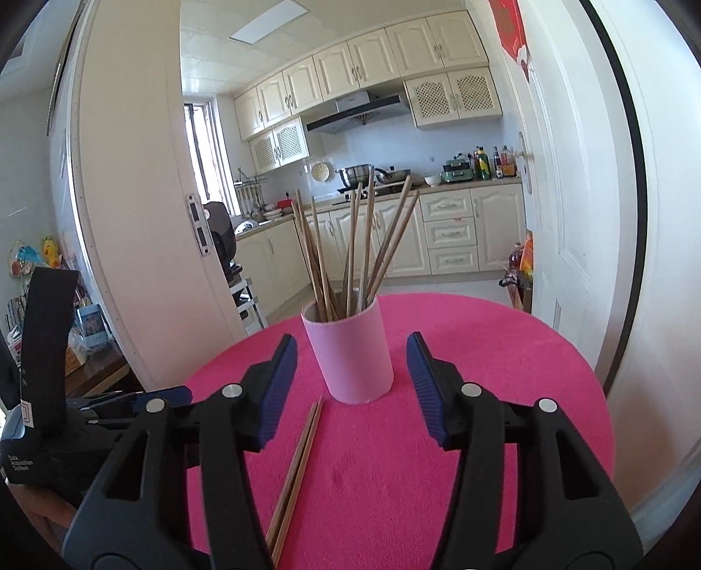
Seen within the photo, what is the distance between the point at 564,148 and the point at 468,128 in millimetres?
1766

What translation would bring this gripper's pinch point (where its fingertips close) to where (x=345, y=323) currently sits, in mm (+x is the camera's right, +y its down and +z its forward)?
(-9, 10, 109)

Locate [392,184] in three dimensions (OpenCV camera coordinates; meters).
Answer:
(0.304, -0.685, 2.045)

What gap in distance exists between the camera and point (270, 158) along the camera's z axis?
249.7cm

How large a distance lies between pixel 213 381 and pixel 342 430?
0.724ft

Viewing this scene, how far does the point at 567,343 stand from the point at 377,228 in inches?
74.69

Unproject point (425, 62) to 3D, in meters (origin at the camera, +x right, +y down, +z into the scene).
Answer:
(0.531, -1.564, 1.529)

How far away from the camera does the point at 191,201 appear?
475 mm

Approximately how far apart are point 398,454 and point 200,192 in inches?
102.24

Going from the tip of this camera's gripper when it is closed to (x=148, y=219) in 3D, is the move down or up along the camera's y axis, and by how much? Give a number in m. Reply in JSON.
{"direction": "up", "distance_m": 0.132}

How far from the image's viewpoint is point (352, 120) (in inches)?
80.32

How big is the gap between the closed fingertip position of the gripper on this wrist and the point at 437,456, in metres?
0.144

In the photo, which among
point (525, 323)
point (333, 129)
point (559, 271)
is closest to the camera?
point (525, 323)

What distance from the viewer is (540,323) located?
29.5 cm

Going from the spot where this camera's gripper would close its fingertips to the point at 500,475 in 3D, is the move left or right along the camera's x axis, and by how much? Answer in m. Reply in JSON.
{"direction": "right", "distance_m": 0.034}

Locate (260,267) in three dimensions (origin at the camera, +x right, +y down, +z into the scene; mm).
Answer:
(-699, -33, 1949)

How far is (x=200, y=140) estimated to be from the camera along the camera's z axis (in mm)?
2105

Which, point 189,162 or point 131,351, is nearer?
point 131,351

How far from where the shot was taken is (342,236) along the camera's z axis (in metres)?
2.235

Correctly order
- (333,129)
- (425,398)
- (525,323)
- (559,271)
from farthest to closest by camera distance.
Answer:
1. (333,129)
2. (559,271)
3. (525,323)
4. (425,398)

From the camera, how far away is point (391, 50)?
5.174 feet

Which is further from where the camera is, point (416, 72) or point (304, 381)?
point (416, 72)

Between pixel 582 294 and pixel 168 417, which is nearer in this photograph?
pixel 168 417

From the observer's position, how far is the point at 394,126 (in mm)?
2103

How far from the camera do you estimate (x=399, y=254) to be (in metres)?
2.109

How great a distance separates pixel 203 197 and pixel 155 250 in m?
2.156

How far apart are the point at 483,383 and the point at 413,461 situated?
112mm
